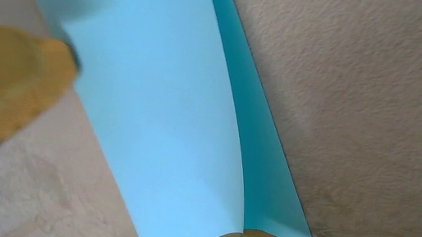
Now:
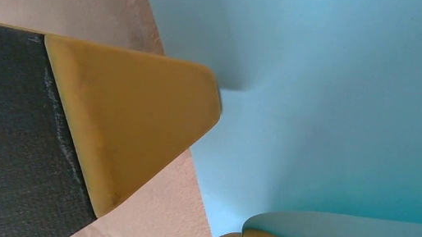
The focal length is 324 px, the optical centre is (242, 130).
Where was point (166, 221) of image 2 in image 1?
[72, 118]
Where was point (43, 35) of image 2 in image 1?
moved
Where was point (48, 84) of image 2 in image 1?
out of view
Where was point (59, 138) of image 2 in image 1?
out of view
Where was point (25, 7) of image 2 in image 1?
out of view
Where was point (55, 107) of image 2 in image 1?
out of view
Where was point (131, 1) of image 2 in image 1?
out of view
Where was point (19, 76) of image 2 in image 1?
out of view
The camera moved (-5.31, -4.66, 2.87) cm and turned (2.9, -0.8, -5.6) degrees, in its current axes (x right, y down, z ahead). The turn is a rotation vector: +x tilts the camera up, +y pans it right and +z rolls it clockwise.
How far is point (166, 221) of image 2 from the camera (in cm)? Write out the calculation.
In image 1: (72, 118)
Lens distortion: small
Corrected for the turn = (72, 118) rotated by (-2.9, 0.8, 5.6) degrees = (79, 118)
Disparity in y = 118 - 221 = -103 px
Pixels from centre = 118 - 130 = -12 px
Depth = (focal length * move down - pixels from centre * move ahead) / disparity = (324 * (-4.66) - (-12) * 2.87) / (-103) = (-1509.84 - (-34.44)) / (-103) = -1475.4 / (-103) = 14.3 cm
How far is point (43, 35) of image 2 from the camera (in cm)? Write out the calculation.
In image 1: it moved, so can't triangulate
Depth by eye ~ 5.7 cm
